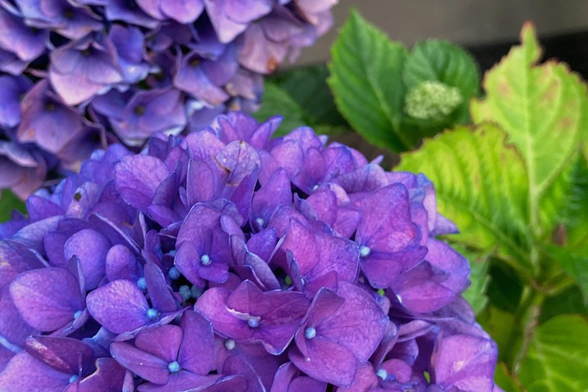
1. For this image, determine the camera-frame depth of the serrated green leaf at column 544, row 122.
Depth: 40.9 cm.
